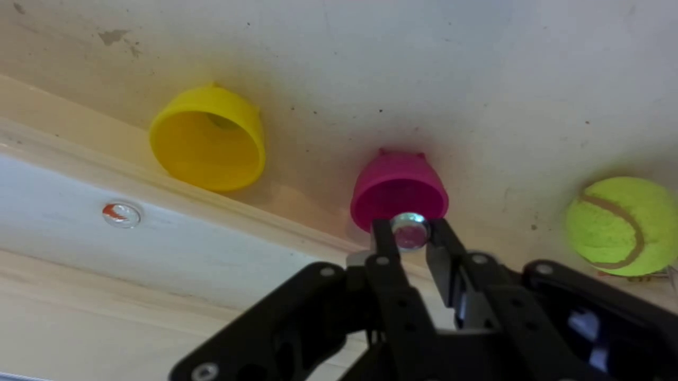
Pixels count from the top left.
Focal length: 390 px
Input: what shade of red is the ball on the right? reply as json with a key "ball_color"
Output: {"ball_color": "yellow-green, not red"}
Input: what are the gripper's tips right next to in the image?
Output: the gripper's tips are right next to the pink cup.
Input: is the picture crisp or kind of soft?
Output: kind of soft
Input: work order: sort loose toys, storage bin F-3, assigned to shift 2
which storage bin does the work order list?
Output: bin F-3
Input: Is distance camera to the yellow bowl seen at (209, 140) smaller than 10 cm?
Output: no
